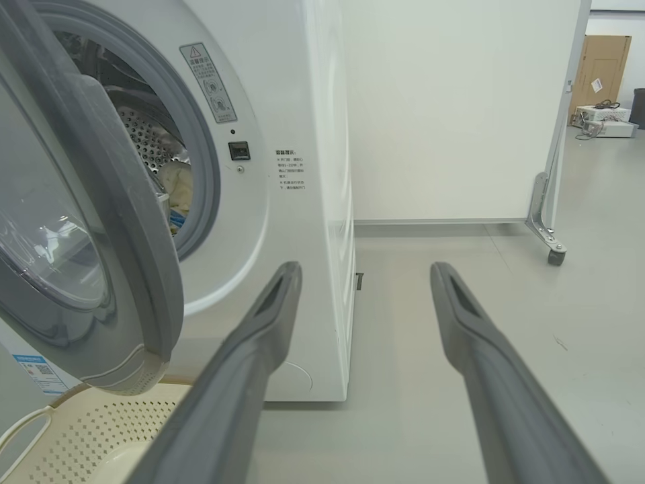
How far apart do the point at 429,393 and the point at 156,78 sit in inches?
24.04

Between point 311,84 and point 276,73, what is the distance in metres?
0.035

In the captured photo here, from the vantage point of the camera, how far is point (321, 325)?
1.539ft

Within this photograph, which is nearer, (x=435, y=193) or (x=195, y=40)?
(x=195, y=40)

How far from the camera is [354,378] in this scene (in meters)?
0.615

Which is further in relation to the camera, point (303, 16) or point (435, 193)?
point (435, 193)

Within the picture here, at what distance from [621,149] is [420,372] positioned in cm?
225.6

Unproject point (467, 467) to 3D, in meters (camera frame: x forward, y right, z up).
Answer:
(0.436, 0.215, -0.337)

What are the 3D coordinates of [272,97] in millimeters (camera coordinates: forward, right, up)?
(342, -49, 143)

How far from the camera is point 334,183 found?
0.429 metres

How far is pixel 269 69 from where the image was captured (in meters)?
0.331

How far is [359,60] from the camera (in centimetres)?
85.2

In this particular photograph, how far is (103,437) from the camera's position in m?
0.514

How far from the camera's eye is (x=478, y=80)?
82.6cm

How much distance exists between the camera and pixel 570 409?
485 millimetres

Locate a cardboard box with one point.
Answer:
(601, 67)

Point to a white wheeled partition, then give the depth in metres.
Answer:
[461,101], 0.854 metres

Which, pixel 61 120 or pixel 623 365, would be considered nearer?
pixel 61 120

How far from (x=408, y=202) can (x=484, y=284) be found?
33.6 centimetres
